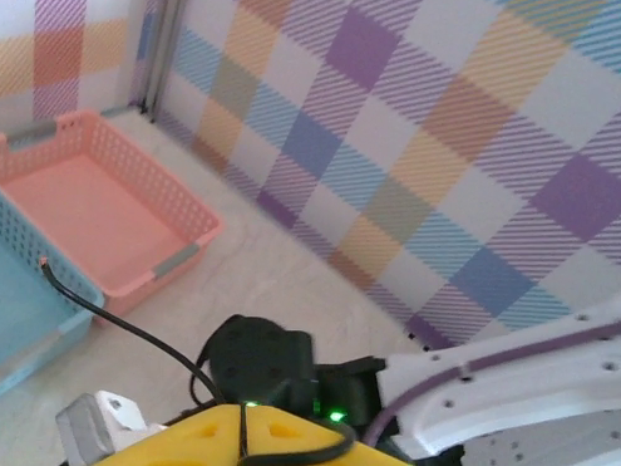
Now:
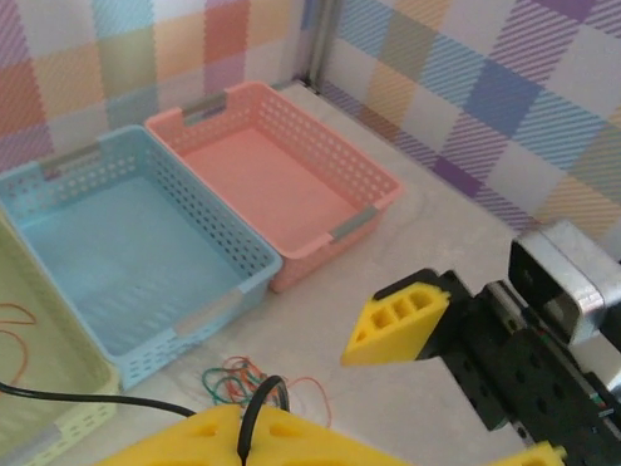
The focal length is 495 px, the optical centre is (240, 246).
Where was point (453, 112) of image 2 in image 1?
[273, 152]
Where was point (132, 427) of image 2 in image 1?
out of view
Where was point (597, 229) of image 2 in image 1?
[383, 261]
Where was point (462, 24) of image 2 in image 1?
[280, 77]
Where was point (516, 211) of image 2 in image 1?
[324, 242]
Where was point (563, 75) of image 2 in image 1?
[357, 133]
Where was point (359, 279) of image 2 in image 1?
[183, 310]
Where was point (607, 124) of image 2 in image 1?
[389, 177]
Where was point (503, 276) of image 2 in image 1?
[309, 304]
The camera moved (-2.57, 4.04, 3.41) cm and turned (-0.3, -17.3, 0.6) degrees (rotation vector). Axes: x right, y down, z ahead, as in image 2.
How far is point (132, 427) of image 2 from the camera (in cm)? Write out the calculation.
In image 1: out of view, so can't triangulate
Depth by eye ≈ 48.0 cm
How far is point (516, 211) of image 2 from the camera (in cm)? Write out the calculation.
In image 1: (324, 242)
Lens distortion: small
Without the rotation = (324, 242) rotated by (0.3, 17.3, -0.6) degrees = (491, 237)
Disparity in y = 237 - 211 = 26 px
Pixels from centre = 237 - 246 = -9 px
Depth = (focal length · move down - pixels from centre · move ahead) / disparity = (495 · 4.04 - (-9) · 3.41) / 26 = (1999.8 - (-30.69)) / 26 = 2030.49 / 26 = 78.1 cm
